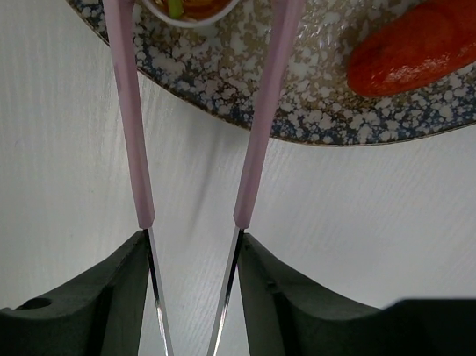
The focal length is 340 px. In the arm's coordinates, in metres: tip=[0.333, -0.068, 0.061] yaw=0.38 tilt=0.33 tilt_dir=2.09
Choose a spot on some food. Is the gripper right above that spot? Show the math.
Food: at (431, 41)
Going straight down, the gripper lands at: (201, 185)
Gap right in the image ≈ 0.082 m
Gap up in the image ≈ 0.080 m
Image right, in the arm's axes = (cos(yaw), sin(yaw)) = (cos(0.38), sin(0.38)) = (0.929, 0.371)
Image up, in the arm's axes = (-sin(yaw), cos(yaw)) = (-0.371, 0.929)
Move = gap right · image right + gap up · image up = 0.082 · (0.929, 0.371) + 0.080 · (-0.371, 0.929) = (0.046, 0.105) m
Goal = tip + move = (0.333, -0.068) + (0.046, 0.105) = (0.379, 0.037) m
Distance to move = √(0.046² + 0.105²) = 0.115 m
Lined up (within 0.02 m)? 0.115 ≥ 0.02, so no
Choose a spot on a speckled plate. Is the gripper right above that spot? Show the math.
Speckled plate: at (209, 67)
Going straight down, the gripper lands at: (201, 185)
Gap right in the image ≈ 0.004 m
Gap up in the image ≈ 0.066 m
Image right, in the arm's axes = (cos(yaw), sin(yaw)) = (cos(0.38), sin(0.38)) = (0.929, 0.371)
Image up, in the arm's axes = (-sin(yaw), cos(yaw)) = (-0.371, 0.929)
Move = gap right · image right + gap up · image up = 0.004 · (0.929, 0.371) + 0.066 · (-0.371, 0.929) = (-0.021, 0.063) m
Goal = tip + move = (0.333, -0.068) + (-0.021, 0.063) = (0.312, -0.005) m
Distance to move = √((-0.021)² + 0.063²) = 0.066 m
Lined up (within 0.02 m)? 0.066 ≥ 0.02, so no
